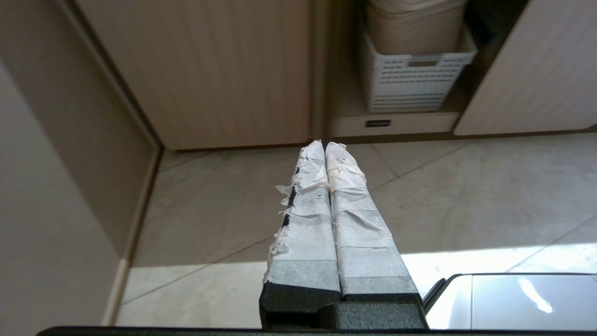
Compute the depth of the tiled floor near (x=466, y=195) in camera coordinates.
83.4 cm

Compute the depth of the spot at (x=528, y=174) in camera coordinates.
86.7 cm

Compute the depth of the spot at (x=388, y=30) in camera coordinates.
71.8 cm

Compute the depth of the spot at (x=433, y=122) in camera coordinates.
87.7 cm

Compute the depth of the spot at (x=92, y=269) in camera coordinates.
61.4 cm

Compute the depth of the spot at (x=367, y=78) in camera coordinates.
86.0 cm

